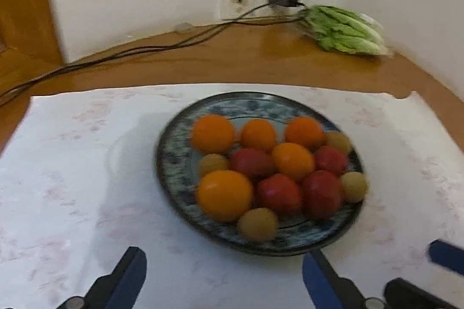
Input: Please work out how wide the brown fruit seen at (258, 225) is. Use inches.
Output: 1.0
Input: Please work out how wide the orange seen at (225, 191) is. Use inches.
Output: 1.4
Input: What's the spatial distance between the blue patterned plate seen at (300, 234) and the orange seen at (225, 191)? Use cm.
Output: 6.2
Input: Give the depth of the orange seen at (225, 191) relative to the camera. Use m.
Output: 0.161
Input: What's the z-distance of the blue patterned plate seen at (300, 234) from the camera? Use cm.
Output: 17.3
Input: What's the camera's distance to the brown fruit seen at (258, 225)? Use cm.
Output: 15.4
